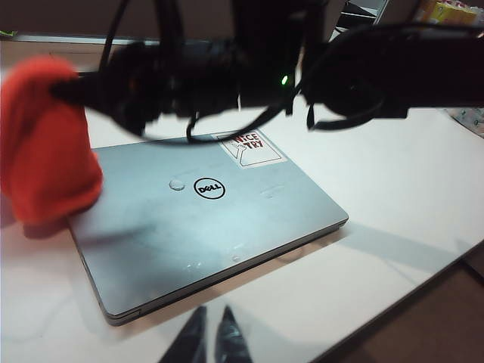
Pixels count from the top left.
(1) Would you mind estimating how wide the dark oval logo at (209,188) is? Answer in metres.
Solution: Best guess: 0.039 m.
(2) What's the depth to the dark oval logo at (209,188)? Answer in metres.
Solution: That's 0.440 m.
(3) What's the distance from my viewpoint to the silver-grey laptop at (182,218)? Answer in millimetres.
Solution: Its depth is about 390 mm.
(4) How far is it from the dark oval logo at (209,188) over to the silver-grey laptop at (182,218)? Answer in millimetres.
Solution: 65 mm or so.
